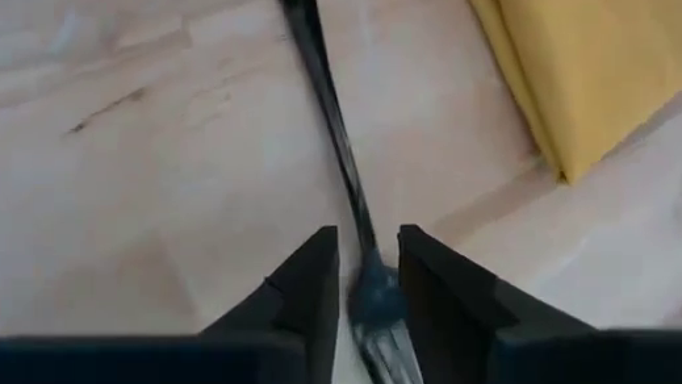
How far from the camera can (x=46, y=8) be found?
10.2cm

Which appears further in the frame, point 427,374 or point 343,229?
point 343,229

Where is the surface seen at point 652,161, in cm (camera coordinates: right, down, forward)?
(15.0, -1.5, 20.7)

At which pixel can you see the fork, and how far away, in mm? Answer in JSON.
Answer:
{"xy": [325, 97], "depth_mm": 134}

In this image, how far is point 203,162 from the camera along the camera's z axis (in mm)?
122

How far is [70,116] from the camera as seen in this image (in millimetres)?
106

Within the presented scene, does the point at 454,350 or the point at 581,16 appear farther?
the point at 581,16

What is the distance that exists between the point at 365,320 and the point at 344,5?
105 millimetres

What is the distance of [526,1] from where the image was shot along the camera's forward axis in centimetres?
15.0

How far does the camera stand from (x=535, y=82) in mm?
160

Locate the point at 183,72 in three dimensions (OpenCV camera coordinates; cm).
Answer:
(-4.5, -3.4, 11.7)

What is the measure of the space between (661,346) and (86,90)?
0.12 meters

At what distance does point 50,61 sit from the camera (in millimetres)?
103

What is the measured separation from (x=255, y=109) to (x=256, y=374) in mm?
103

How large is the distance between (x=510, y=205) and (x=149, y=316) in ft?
0.45

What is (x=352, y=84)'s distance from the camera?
0.14 m

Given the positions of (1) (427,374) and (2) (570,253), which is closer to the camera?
(1) (427,374)

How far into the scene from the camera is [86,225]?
0.363ft
